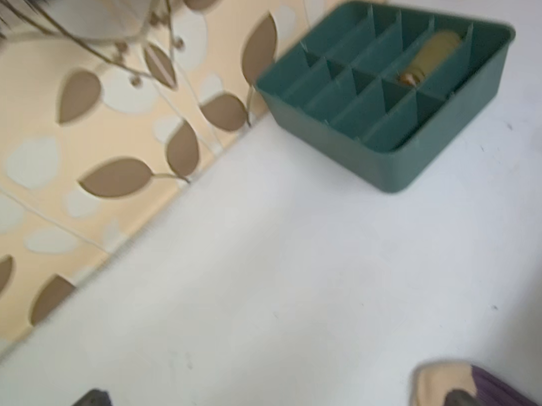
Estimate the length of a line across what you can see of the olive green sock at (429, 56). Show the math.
Actual span ≈ 9.8 cm
Edge pixels: (403, 83), (454, 32)
Apparent span = √((454 − 403)² + (83 − 32)²) = 72 px
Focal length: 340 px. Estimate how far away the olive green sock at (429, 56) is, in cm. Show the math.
Distance = focal length × actual span ÷ apparent span = 340 × 9.8 ÷ 72 = 46.3 cm
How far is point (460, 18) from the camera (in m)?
0.450
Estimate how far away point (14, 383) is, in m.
0.525
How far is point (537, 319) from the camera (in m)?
0.314
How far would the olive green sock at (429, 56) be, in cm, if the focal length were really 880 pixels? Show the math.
Distance = focal length × actual span ÷ apparent span = 880 × 9.8 ÷ 72 = 119.8 cm
